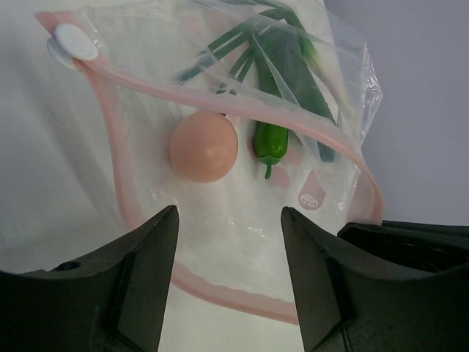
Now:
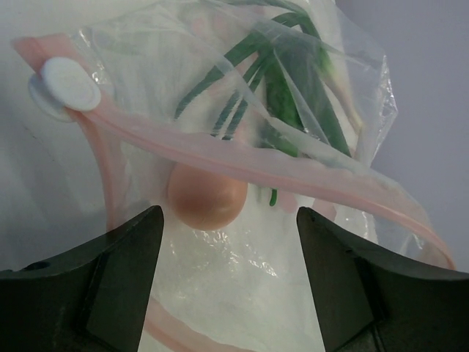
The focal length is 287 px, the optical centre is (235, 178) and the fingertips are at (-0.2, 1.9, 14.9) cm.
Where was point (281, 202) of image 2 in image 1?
[275, 176]
